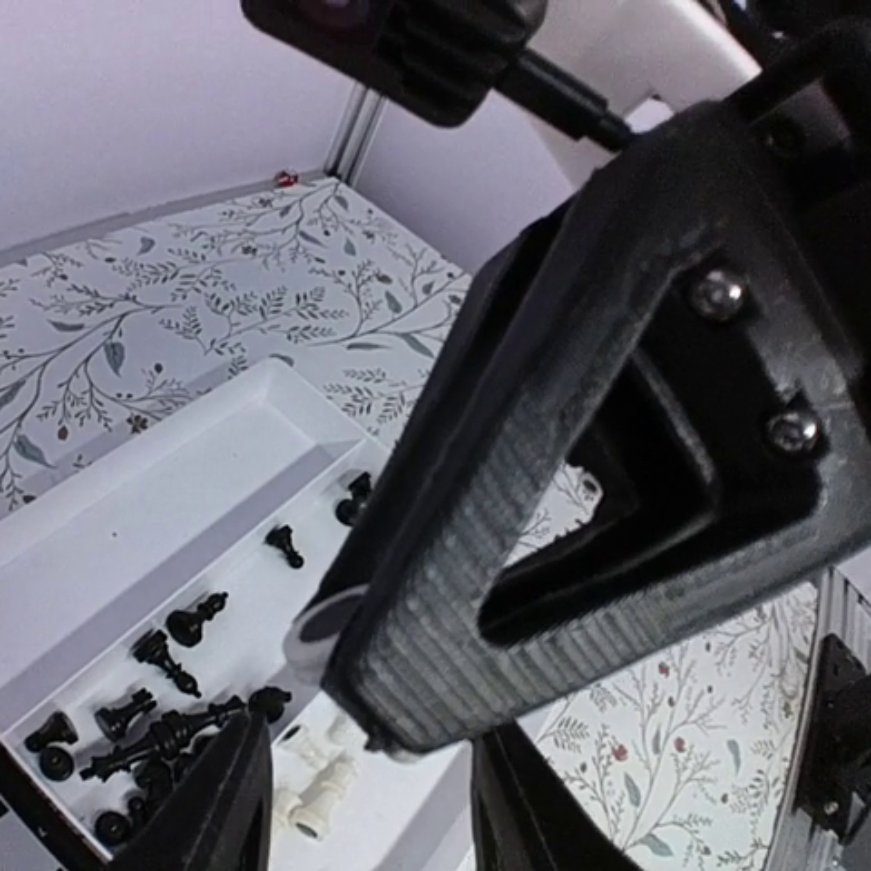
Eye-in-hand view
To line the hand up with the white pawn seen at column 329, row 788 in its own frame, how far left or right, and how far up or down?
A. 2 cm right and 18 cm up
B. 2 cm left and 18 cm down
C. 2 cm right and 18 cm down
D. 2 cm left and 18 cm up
B
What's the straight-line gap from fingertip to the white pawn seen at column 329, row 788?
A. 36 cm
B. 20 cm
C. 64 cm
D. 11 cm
B
